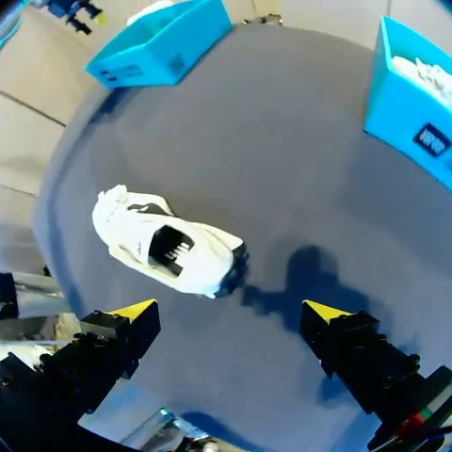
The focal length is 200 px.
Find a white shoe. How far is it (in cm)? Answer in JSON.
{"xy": [195, 258], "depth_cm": 18.5}
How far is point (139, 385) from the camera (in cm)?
30.1
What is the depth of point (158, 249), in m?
0.27
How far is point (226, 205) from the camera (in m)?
0.29
